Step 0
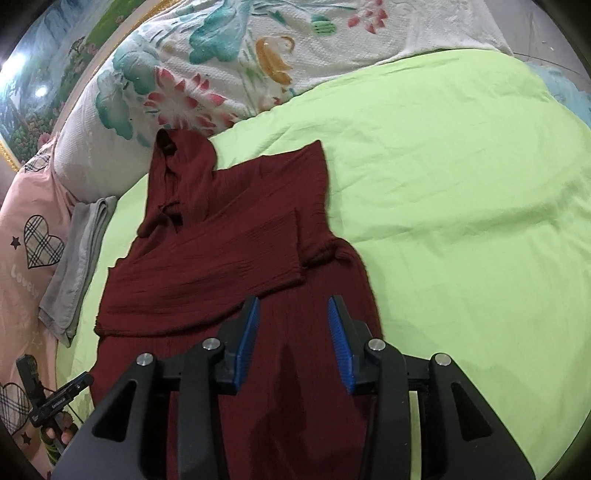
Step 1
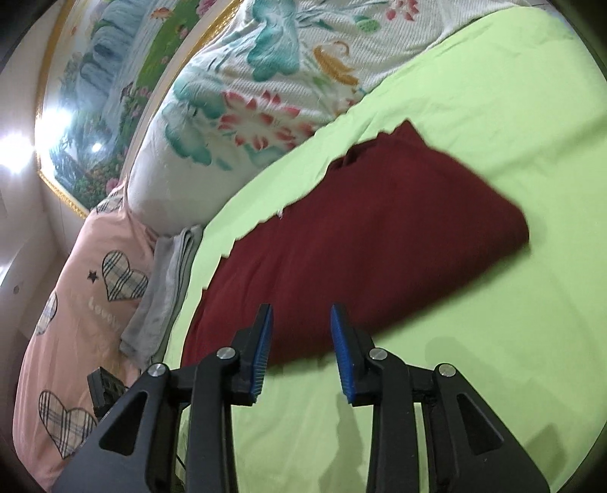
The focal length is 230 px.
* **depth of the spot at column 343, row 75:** 39.3 centimetres
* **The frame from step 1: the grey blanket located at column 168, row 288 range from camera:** 63.5 centimetres
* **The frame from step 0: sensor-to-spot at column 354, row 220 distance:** 20.6 centimetres
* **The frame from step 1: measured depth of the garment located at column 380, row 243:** 18.0 centimetres
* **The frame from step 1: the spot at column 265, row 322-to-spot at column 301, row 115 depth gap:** 36.6 centimetres
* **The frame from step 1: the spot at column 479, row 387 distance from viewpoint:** 8.2 centimetres
